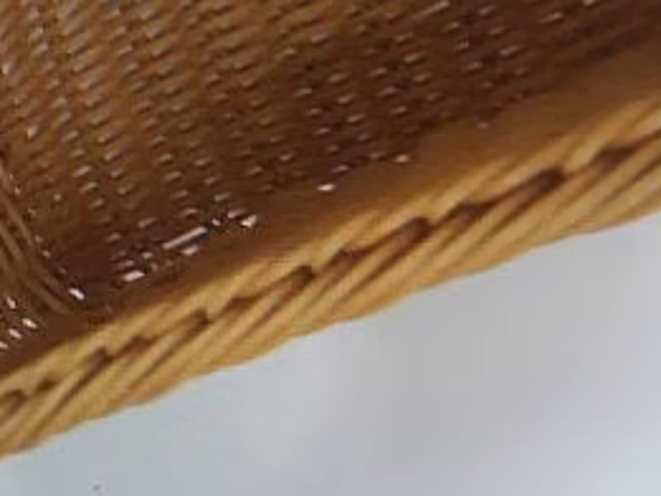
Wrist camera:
<question>Using depth, how far is the spot at pixel (107, 456) from the spot at pixel (555, 16)?</question>
<answer>19.1 cm</answer>
<question>Is the spot at pixel (449, 456) less than 17 cm from the camera?</question>
<answer>No</answer>
<question>Would you say the spot at pixel (391, 115) or the spot at pixel (107, 456) is farther from the camera?</question>
<answer>The spot at pixel (107, 456)</answer>
<question>The spot at pixel (274, 385) — depth?</question>
<answer>36.3 cm</answer>
